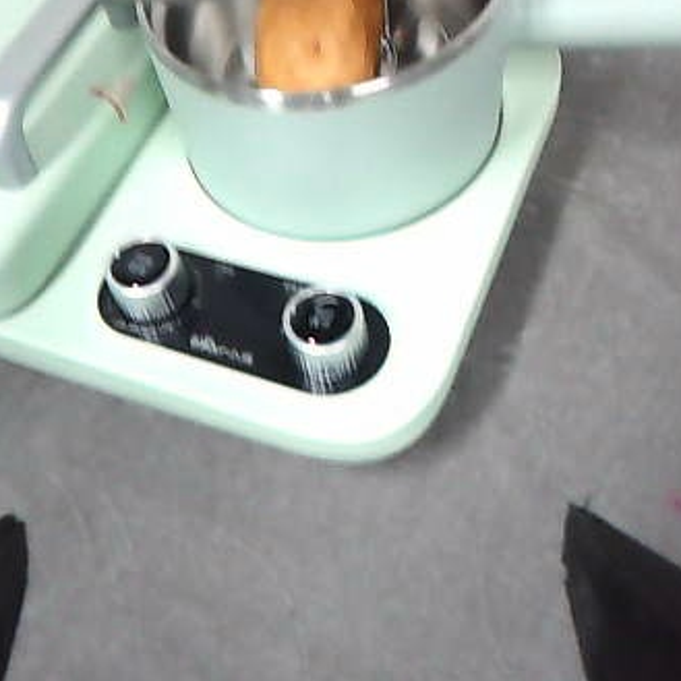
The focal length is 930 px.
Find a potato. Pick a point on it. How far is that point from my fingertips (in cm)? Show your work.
Where the fingertips would meet: pixel (301, 544), depth: about 12.3 cm
Potato: pixel (317, 21), depth: about 37.9 cm
Forward = object depth - fingertip depth = 37.9 - 12.3 = 25.6 cm
Right of the fingertips: about 0.9 cm
Down from the fingertips: about -15.1 cm
Straight-line distance = sqrt(forward^2 + right^2 + down^2) = sqrt(25.6^2 + 0.9^2 + (-15.1)^2) = 29.7 cm
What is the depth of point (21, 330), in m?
0.418
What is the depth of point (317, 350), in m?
0.369
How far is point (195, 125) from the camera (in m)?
0.397
